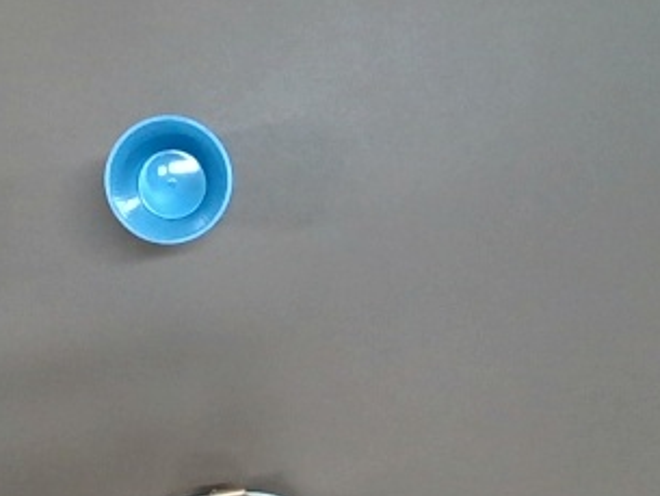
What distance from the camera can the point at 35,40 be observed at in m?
0.616

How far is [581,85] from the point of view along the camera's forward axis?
0.679m

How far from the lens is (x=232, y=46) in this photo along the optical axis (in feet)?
2.096

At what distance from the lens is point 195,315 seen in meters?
0.646

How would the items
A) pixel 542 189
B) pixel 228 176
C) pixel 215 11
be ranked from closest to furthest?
pixel 228 176 → pixel 215 11 → pixel 542 189

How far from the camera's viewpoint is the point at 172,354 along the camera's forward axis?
0.644 m

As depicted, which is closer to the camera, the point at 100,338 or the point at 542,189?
the point at 100,338

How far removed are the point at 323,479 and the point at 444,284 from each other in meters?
0.182

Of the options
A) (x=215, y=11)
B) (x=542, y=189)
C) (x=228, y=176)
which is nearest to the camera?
(x=228, y=176)

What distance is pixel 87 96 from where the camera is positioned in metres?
0.624

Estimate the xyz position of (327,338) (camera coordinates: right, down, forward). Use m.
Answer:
(-0.003, 0.072, 0.662)

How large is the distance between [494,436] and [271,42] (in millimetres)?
355

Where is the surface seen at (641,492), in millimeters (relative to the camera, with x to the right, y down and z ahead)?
(249, 199, 708)

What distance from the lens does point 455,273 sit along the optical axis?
67.4cm

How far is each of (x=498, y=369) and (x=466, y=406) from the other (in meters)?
0.039

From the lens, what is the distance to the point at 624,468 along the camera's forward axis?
70.4cm

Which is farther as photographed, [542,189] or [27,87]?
[542,189]

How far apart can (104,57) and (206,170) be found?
0.120m

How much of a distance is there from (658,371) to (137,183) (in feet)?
1.431

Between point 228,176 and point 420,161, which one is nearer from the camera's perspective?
point 228,176

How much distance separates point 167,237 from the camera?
59.6 cm

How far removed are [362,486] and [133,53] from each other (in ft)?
1.258

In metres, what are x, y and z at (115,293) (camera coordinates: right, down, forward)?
(-0.167, 0.035, 0.635)
